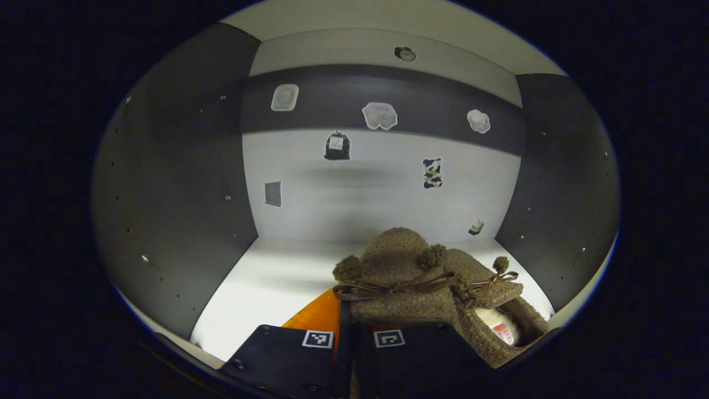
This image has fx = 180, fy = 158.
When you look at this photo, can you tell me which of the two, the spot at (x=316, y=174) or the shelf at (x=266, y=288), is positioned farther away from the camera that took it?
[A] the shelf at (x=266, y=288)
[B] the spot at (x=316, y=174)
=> B
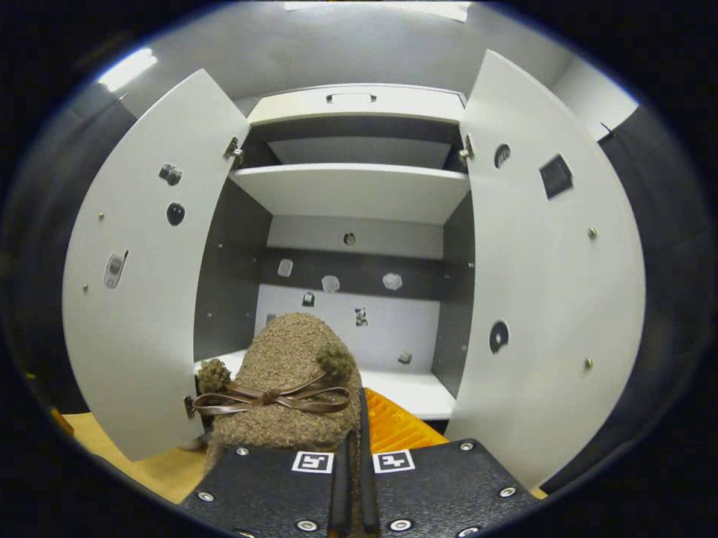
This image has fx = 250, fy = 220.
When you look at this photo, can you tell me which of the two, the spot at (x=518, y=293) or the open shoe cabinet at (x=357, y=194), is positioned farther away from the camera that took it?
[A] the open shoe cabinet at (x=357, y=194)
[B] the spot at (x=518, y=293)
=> A
